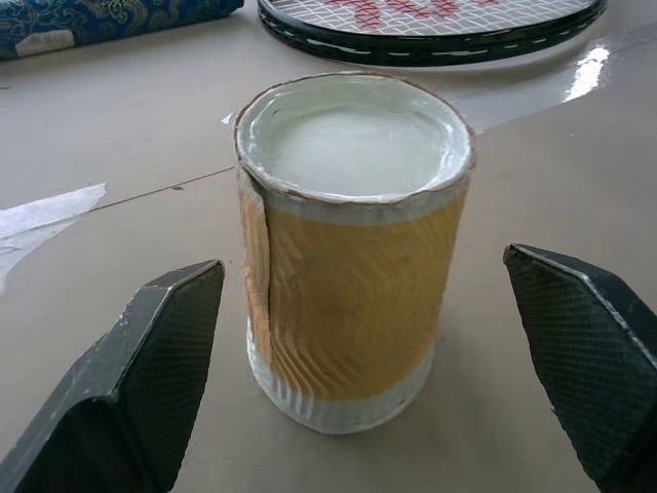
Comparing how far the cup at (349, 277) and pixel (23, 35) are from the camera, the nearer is the cup at (349, 277).
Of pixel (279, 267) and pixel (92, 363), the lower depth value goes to pixel (92, 363).
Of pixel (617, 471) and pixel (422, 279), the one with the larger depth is pixel (422, 279).
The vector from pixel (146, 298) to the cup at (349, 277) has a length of 39 mm.
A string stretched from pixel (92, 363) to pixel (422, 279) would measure 66 mm.
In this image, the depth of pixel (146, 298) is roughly 73 mm.
